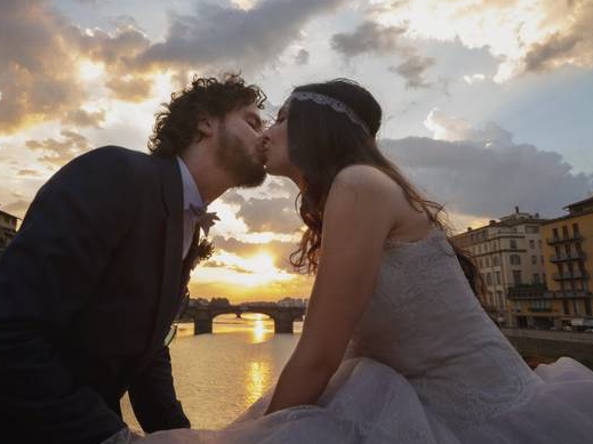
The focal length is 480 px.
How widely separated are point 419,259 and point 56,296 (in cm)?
152

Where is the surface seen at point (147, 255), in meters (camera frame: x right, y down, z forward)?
(-0.62, 0.13, 1.98)

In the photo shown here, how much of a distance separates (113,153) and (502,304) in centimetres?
8140

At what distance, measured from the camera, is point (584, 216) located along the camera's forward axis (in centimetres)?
6083

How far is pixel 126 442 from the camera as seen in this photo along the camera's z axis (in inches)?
65.2

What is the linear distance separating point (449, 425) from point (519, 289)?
75229 millimetres

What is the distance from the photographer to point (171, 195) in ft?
6.86

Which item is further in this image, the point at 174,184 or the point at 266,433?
the point at 174,184

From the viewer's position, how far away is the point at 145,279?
196cm

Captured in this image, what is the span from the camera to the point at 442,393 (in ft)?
6.83

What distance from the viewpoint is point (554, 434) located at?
6.34 feet

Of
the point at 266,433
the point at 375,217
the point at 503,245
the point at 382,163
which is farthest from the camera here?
the point at 503,245

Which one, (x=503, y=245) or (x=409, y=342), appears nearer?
(x=409, y=342)

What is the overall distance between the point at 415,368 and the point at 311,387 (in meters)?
0.51

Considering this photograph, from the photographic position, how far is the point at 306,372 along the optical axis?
1.94m

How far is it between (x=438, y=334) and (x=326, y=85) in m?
1.52

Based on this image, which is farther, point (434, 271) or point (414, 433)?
point (434, 271)

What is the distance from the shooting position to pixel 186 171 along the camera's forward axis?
8.01 ft

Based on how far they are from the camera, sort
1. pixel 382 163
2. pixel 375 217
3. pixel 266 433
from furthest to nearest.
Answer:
pixel 382 163 → pixel 375 217 → pixel 266 433

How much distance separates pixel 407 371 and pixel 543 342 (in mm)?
50923

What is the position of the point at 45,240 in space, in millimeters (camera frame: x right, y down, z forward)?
(-879, 62, 1615)

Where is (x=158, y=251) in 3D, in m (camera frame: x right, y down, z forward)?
(-0.59, 0.12, 2.03)

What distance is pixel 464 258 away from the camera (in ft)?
10.2
